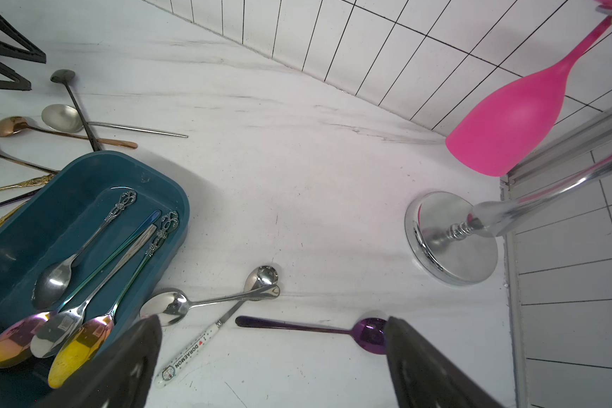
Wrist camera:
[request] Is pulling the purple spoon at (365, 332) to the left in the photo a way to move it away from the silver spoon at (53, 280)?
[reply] No.
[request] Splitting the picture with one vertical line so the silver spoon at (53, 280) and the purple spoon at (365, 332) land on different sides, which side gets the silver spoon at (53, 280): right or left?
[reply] Left.
